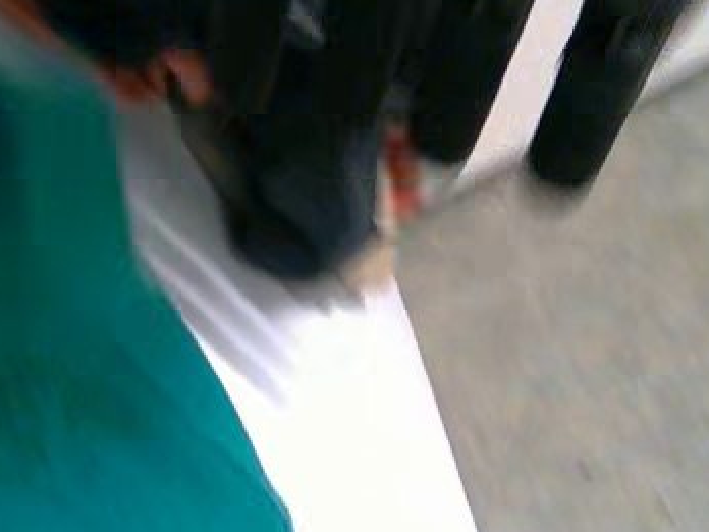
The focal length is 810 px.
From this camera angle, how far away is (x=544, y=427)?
72.1 centimetres

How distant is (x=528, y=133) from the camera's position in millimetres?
891

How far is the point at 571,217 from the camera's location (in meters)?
0.845

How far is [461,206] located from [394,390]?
34.3 cm

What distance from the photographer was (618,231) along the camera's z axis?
0.810 metres

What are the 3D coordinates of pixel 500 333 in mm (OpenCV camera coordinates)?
(138, 66, 800)

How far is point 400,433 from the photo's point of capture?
57.9 cm

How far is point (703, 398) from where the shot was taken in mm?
679

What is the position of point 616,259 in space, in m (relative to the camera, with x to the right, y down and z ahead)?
(0.241, -0.004, 0.792)

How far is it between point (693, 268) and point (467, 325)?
0.204 meters

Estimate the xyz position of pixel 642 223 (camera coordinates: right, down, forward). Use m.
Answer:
(0.267, -0.038, 0.804)

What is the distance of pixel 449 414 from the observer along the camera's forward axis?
2.513 ft

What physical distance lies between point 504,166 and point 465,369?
0.247 m

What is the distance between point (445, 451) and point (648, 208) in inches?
12.16

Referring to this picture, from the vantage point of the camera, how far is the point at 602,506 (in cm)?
65.8

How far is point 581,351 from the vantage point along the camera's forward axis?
750 millimetres
